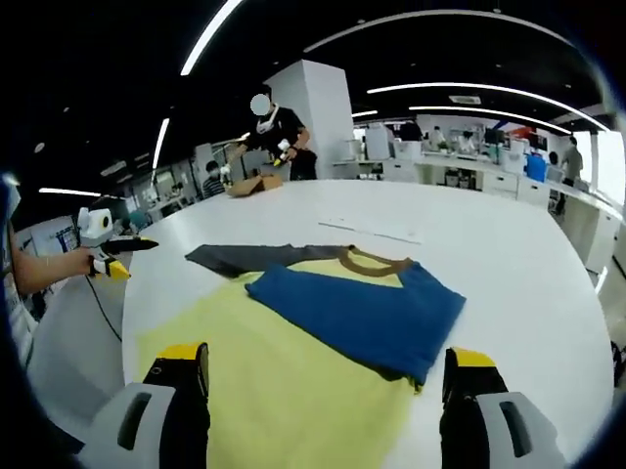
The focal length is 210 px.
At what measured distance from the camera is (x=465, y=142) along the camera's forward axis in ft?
12.553

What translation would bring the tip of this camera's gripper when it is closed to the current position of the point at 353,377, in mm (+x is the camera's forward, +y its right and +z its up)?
(50, 19, -70)

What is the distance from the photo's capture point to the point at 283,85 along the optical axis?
2.366m

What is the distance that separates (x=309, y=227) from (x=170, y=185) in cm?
528.2

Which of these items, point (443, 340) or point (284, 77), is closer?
point (443, 340)

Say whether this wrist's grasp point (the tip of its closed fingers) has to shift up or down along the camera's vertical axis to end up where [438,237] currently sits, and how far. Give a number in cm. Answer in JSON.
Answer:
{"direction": "up", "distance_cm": 8.6}

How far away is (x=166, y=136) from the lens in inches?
120.75

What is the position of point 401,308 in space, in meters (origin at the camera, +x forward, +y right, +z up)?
(0.245, 0.100, -0.072)

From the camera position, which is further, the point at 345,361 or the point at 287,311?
the point at 287,311

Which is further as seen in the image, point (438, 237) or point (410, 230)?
point (410, 230)

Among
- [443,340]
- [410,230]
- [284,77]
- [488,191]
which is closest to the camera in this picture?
[443,340]

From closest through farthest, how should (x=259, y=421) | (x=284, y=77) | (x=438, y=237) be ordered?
(x=259, y=421), (x=438, y=237), (x=284, y=77)

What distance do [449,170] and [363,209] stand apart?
14.586 ft

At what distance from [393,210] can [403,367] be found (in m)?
0.508

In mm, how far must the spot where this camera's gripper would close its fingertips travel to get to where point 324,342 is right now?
106

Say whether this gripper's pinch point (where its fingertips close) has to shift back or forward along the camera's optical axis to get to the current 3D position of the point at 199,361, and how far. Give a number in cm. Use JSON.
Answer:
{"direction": "back", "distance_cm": 5.1}

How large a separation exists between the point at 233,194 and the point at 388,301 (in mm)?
1341

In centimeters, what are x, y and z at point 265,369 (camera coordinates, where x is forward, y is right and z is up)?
(19.6, -6.3, -13.0)

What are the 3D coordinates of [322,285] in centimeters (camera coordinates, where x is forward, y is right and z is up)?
(31.1, -0.2, -5.2)

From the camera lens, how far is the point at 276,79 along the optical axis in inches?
93.67

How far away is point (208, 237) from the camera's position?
0.624 m

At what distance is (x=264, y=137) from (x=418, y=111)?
5638mm

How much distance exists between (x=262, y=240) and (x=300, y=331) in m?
0.333

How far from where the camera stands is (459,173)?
11.950ft

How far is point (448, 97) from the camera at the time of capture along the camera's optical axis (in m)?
3.729

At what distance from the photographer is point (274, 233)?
560mm

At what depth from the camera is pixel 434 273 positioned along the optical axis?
0.307 meters
